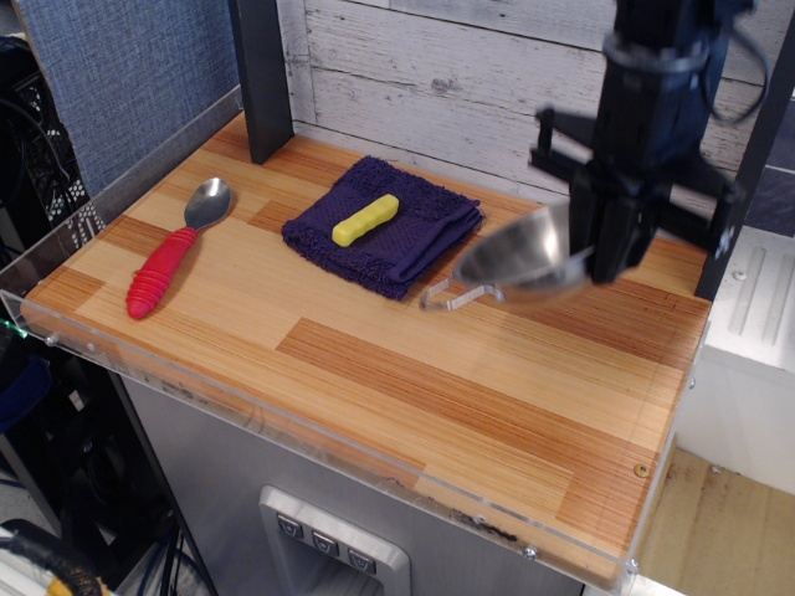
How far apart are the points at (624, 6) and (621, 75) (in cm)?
2.6
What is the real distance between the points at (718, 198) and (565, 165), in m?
0.077
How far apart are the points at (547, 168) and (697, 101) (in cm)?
7.5
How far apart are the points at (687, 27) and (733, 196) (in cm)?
6.8
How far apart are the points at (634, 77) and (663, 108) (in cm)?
1.7
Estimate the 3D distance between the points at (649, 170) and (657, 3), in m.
0.067
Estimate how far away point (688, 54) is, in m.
0.292
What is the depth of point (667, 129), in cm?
31.1
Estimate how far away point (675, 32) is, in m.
0.279
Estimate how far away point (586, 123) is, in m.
0.346
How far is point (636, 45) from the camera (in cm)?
29.3
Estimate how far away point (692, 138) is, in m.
0.332
